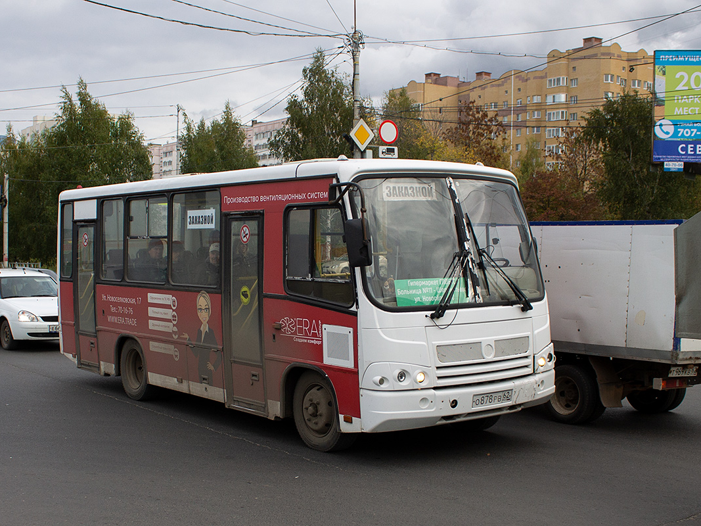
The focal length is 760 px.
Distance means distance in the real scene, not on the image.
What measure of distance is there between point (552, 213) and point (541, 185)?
5.11ft

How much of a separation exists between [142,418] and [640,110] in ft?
136

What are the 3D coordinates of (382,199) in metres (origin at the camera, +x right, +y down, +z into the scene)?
(0.29, -0.57, 6.91)

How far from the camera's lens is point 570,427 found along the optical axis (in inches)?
343

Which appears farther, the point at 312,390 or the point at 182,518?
the point at 312,390

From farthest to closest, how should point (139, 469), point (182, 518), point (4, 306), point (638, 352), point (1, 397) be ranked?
point (4, 306) → point (1, 397) → point (638, 352) → point (139, 469) → point (182, 518)

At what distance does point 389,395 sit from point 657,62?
23529mm

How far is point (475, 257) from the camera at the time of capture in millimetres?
7157

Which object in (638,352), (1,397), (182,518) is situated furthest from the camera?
(1,397)

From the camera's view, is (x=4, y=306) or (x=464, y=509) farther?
(x=4, y=306)

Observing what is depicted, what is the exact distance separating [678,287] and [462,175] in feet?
9.84

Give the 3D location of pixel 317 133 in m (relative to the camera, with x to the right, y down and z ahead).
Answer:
(-2.06, -8.10, 47.88)

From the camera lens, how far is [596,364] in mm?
8563

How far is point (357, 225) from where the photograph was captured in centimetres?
645

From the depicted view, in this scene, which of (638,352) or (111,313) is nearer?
(638,352)

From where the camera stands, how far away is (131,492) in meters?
6.14

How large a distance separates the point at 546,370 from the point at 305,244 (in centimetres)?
265

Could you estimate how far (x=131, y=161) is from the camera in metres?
58.7

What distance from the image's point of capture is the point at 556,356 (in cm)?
905

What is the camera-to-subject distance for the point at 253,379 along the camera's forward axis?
7.96m

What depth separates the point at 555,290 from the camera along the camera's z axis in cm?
899

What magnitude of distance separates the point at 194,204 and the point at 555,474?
495 cm

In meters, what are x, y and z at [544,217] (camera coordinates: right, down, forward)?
(9.50, -2.23, 37.50)
